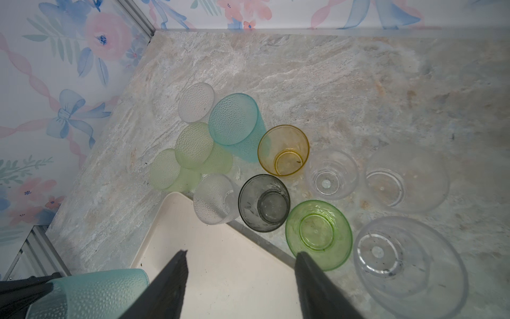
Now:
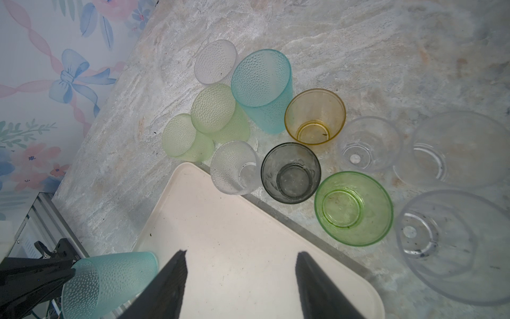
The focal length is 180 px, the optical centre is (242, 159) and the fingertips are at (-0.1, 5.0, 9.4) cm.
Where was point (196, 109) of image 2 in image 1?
[180, 145]
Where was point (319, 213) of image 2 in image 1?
[296, 237]
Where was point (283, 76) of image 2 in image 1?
[253, 115]
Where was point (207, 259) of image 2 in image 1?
[196, 287]
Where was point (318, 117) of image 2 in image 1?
[291, 147]
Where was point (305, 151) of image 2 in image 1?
[278, 182]
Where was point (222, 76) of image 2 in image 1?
[205, 112]
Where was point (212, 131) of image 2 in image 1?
[194, 165]
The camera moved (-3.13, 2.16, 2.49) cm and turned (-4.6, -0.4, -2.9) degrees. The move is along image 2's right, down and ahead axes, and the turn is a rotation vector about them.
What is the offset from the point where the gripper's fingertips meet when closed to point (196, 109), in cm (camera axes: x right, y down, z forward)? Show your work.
In image 1: (180, 145)
Lens distortion: small, but non-square pixels can throw off triangulation
Estimated depth: about 27.8 cm
Right of the camera: about -7.0 cm
Down from the camera: about -7.2 cm
From the fingertips = (right, down, depth) - fingertips = (-7.0, -7.2, 27.8) - (-0.1, 5.0, 9.4) = (-6.9, -12.2, 18.4) cm
Would closing now pinch that exact spot? no
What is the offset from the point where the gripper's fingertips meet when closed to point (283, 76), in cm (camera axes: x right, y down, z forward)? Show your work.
In image 1: (253, 115)
Lens distortion: small
With the camera's turn undone = (253, 115) rotated by (4.6, 0.4, 2.9) degrees = (257, 100)
Disparity in x = 257 - 283 = -26 px
Pixels from centre = 257 - 242 = 15 px
Depth = (focal length * move right - pixels from centre * move ahead) / disparity = (180 * (-3.13) - 15 * 2.49) / (-26) = (-563.4 - 37.35) / (-26) = -600.75 / (-26) = 23.1 cm
Right of the camera: about 5.4 cm
Down from the camera: about -10.0 cm
From the fingertips = (right, down, depth) - fingertips = (5.4, -10.0, 23.1) - (-0.1, 5.0, 9.4) = (5.5, -15.0, 13.7) cm
Would closing now pinch that exact spot? no
